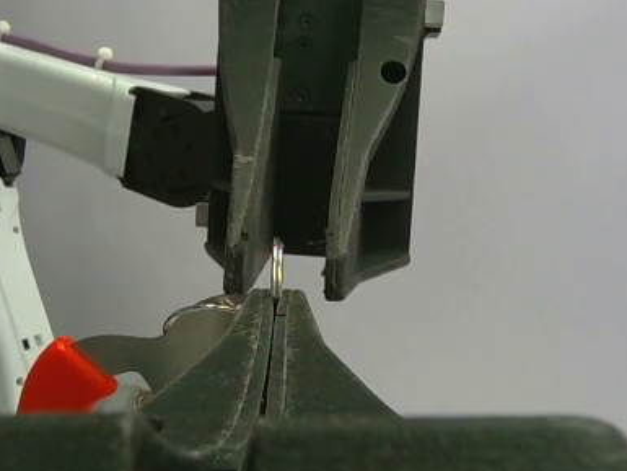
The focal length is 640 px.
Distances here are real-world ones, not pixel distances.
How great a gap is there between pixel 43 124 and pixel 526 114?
496mm

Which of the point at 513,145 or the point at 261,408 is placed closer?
the point at 261,408

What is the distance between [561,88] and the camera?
26.71 inches

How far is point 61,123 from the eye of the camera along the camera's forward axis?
0.394 metres

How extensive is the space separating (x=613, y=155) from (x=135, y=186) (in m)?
0.555

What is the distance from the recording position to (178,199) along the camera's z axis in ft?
1.120

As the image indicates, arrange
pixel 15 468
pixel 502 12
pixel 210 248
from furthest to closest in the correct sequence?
1. pixel 502 12
2. pixel 210 248
3. pixel 15 468

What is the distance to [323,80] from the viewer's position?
22.3 cm

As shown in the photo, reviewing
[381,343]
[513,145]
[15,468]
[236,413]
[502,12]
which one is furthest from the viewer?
[381,343]

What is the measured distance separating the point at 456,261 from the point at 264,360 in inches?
26.00

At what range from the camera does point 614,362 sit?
0.785 metres

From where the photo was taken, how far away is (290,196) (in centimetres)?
23.0

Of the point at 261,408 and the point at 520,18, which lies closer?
the point at 261,408

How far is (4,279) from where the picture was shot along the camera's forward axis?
46.1 centimetres

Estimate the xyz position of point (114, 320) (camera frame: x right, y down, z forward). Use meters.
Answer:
(-0.236, 0.100, 0.758)

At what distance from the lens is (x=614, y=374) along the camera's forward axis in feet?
2.592

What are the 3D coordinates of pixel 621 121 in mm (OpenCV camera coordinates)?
(333, -124, 691)

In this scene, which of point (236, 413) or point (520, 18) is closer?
point (236, 413)

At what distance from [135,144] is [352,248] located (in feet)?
0.726

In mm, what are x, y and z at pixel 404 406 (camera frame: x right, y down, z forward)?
(113, 212, 799)

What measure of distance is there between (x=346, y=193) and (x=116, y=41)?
0.572m

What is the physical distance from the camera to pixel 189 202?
33.9 cm

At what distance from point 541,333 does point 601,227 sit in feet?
0.471
